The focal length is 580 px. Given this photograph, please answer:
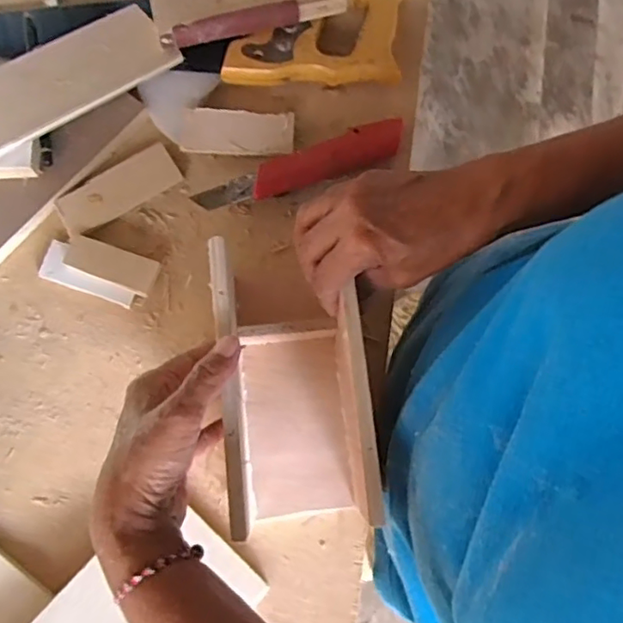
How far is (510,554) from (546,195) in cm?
18.1

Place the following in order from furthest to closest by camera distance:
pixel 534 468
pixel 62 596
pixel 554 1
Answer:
pixel 554 1 > pixel 62 596 > pixel 534 468

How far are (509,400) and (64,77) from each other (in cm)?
39.3

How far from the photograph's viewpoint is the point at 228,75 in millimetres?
453

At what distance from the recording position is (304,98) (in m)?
0.466

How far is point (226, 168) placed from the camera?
45.4 cm

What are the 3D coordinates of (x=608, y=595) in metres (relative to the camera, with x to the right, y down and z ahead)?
(0.086, 0.083, 0.174)

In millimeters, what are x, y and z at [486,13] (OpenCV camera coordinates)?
(420, -717, 1389)

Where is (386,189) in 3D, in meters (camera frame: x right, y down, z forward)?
(0.041, -0.068, 0.323)

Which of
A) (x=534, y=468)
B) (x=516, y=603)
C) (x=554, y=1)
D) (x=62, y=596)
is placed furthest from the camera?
(x=554, y=1)

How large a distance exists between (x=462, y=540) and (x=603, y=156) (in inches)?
8.06

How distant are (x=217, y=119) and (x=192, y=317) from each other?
0.504 ft

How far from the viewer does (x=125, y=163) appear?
44.0cm

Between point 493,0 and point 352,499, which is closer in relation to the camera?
point 352,499

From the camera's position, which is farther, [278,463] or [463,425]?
[278,463]

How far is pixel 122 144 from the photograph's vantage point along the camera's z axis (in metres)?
0.448

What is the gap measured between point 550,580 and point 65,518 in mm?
321

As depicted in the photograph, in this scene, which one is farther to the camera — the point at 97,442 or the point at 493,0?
the point at 493,0

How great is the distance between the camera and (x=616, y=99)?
4.407 ft

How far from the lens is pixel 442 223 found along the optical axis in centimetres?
31.2

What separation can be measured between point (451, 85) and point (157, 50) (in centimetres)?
102.6

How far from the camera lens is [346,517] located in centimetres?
40.3

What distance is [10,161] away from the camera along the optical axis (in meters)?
0.413
